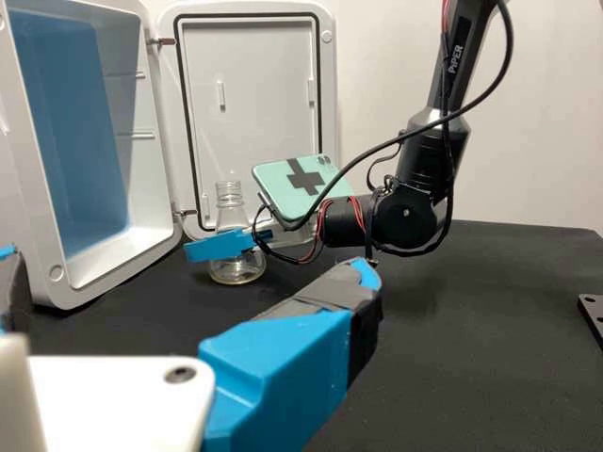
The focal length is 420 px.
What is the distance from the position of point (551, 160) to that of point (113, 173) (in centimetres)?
72.3

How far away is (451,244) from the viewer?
673 mm

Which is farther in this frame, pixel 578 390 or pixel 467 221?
pixel 467 221

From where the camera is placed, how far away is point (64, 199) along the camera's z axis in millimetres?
734

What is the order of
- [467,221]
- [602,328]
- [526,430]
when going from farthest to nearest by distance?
1. [467,221]
2. [602,328]
3. [526,430]

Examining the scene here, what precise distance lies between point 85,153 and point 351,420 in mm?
596

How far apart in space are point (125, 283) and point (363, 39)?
1.814ft

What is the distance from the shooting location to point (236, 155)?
677 mm

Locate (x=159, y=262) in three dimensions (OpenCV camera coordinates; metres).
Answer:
(-0.213, 0.053, 0.643)

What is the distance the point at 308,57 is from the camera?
2.115 ft

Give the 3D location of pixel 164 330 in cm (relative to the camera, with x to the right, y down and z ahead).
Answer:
(-14.8, 11.2, 46.4)

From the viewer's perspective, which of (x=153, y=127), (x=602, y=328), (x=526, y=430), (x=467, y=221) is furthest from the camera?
(x=467, y=221)

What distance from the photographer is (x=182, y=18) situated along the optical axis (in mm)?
602

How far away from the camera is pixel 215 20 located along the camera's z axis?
60.8 cm

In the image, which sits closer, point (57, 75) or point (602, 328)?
point (602, 328)

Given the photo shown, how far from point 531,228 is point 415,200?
0.42 meters

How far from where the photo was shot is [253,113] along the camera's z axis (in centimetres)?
66.0

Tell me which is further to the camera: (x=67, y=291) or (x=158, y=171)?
(x=158, y=171)

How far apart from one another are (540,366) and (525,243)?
0.33 metres

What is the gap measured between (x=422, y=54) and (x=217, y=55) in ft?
1.12

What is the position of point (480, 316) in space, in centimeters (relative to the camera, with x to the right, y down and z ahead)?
(20.0, 9.8, 46.8)

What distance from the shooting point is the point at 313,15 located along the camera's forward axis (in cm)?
62.1

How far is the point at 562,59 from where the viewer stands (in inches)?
26.17
